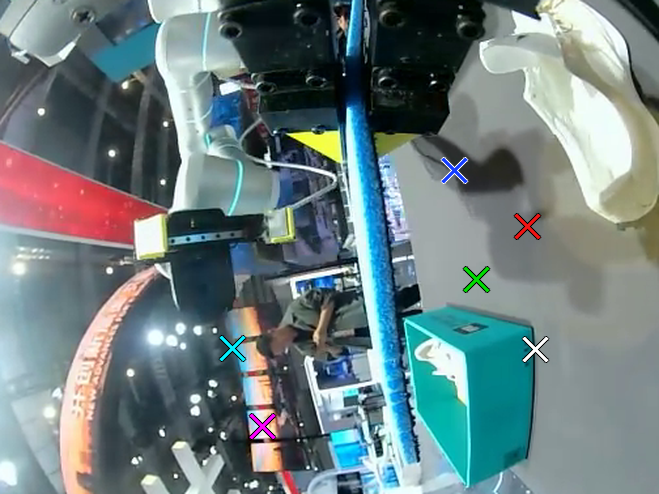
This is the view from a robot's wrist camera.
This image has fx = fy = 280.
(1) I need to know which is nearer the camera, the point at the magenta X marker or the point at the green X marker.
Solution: It's the point at the green X marker.
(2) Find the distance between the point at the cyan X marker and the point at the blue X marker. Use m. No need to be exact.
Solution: Estimated: 6.56 m.
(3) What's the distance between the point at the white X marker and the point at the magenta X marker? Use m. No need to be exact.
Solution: Around 6.94 m.
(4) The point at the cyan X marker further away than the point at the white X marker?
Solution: yes
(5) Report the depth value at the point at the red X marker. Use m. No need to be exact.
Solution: It's 0.35 m away.
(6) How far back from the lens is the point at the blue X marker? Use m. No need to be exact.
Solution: Approximately 0.55 m.
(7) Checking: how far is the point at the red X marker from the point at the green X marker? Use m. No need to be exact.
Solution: I get 0.22 m.
